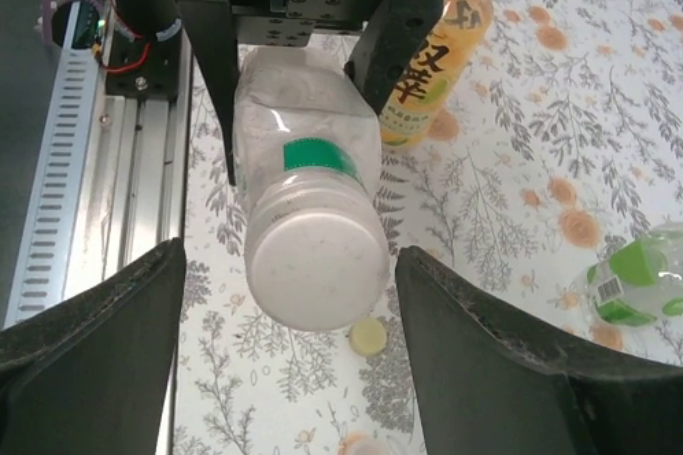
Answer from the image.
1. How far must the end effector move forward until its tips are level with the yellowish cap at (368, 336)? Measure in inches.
about 4.3 in
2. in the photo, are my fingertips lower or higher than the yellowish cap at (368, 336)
higher
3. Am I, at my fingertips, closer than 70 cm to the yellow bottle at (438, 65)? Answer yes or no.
yes
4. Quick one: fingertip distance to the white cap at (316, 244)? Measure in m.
about 0.012 m
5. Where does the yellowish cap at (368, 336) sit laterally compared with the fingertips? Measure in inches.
2.3 in right
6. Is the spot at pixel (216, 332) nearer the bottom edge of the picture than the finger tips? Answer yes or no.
yes
